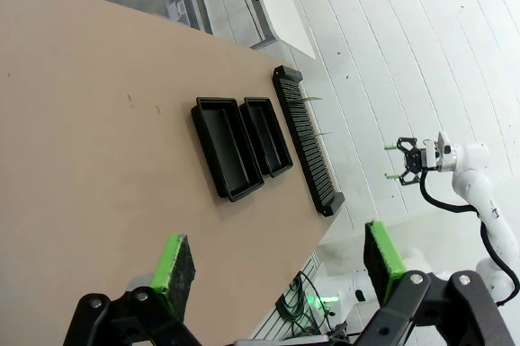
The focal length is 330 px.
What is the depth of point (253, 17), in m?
2.377
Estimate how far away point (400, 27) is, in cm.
198.3
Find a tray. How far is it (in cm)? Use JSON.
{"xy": [225, 141], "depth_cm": 62.8}
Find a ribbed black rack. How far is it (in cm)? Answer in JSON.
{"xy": [286, 78], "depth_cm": 101.9}
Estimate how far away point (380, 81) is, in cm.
204.7
